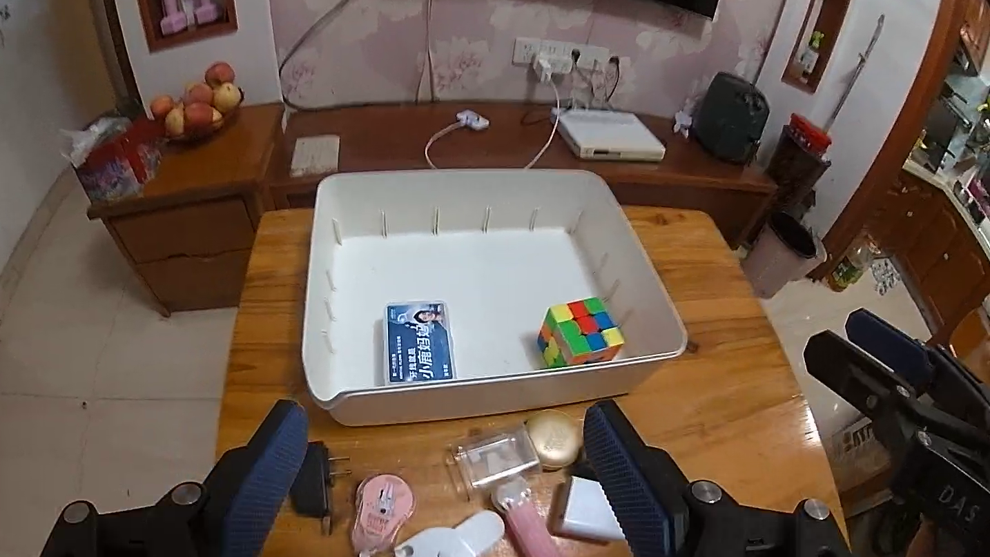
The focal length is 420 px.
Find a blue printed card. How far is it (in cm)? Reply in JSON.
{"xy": [420, 341], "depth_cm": 35.8}
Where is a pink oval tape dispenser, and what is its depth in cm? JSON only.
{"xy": [382, 513], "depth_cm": 28.4}
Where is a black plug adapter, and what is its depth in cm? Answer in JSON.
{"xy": [313, 485], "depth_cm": 28.7}
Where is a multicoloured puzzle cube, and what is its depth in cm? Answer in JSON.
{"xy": [580, 331], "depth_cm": 35.0}
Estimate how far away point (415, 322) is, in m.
0.37
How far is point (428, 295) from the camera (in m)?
0.43
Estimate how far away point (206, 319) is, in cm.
113.1
